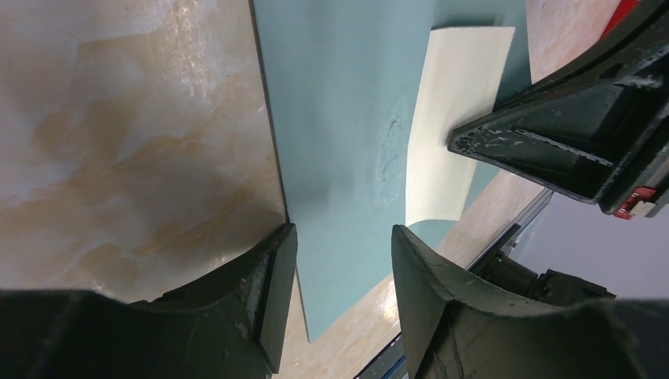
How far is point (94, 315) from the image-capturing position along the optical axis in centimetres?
3.6

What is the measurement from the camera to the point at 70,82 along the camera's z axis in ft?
0.247

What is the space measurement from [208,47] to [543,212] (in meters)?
0.803

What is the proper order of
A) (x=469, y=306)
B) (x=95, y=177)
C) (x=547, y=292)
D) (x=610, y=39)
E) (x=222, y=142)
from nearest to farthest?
(x=469, y=306) < (x=95, y=177) < (x=222, y=142) < (x=610, y=39) < (x=547, y=292)

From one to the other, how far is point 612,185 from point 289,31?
0.169 metres

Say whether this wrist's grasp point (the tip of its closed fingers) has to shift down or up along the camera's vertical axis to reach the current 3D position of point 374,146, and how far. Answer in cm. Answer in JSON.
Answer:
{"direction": "up", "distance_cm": 4.1}

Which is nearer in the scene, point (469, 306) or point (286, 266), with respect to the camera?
point (469, 306)

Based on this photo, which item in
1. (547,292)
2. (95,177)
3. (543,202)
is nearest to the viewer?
(95,177)

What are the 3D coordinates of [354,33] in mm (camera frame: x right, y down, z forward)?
(5, -58, 127)

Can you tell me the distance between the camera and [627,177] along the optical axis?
159 millimetres

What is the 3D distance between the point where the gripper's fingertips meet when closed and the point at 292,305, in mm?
61

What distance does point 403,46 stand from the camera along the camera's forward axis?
0.150 metres

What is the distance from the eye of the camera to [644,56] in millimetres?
137

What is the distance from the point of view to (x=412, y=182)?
21.5 cm

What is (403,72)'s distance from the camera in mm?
158

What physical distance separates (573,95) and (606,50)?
0.028 meters

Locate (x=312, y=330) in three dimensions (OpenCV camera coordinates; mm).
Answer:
(-17, 89, 214)

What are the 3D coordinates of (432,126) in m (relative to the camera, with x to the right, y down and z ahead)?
(0.053, -0.036, 0.194)

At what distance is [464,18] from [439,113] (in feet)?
0.160

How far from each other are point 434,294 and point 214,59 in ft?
0.279

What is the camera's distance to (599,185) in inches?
6.75

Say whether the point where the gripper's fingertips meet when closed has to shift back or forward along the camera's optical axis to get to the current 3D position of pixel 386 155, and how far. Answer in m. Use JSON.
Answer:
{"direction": "forward", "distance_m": 0.032}

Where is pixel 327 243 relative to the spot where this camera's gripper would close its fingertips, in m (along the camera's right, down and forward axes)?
(-0.007, 0.009, 0.030)

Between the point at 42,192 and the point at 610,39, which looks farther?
the point at 610,39

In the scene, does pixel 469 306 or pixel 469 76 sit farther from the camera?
pixel 469 76

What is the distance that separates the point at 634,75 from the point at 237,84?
16.0cm

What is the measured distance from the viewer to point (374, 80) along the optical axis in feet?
0.484
